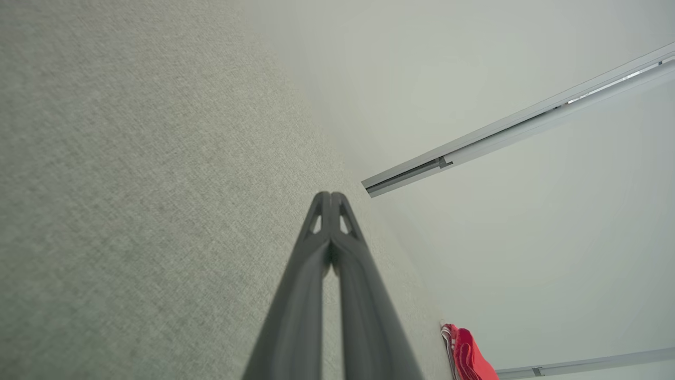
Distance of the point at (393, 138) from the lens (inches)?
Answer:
~27.9 inches
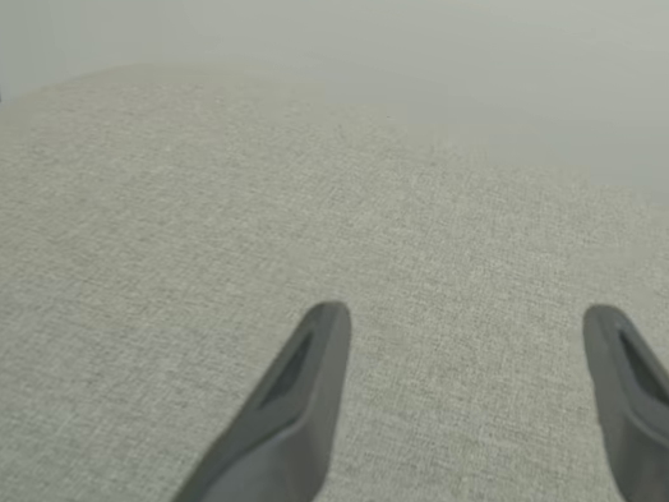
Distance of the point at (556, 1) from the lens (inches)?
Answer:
~24.9 inches
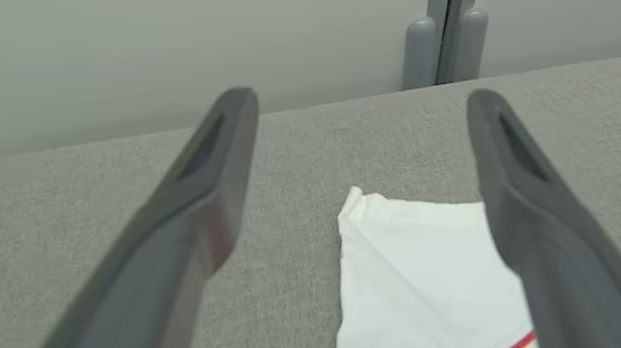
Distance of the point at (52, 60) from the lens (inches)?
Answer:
~25.3 inches
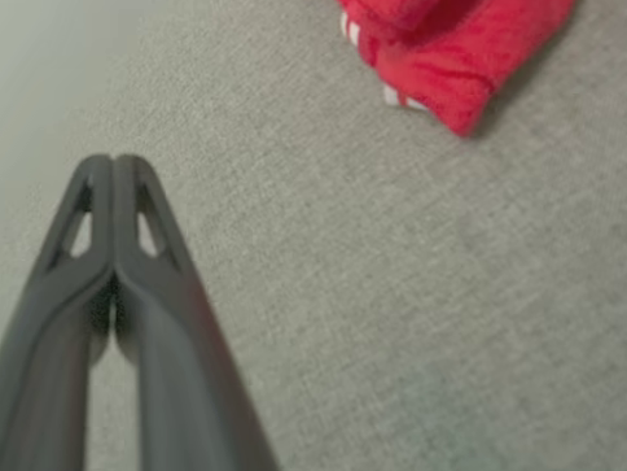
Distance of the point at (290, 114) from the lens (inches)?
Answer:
~8.7 inches
